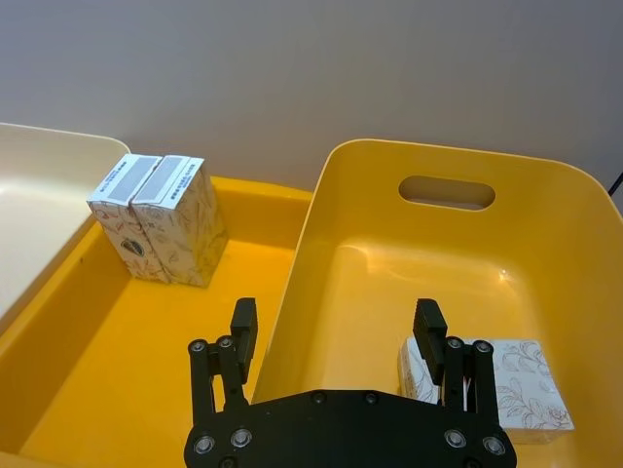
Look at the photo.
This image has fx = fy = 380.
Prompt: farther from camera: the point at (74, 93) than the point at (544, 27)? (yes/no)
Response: Yes.

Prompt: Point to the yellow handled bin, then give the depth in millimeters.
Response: (545, 254), 323 mm

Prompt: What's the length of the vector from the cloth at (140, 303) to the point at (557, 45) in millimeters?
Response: Cloth not found.

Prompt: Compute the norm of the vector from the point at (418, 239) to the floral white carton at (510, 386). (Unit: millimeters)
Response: 152

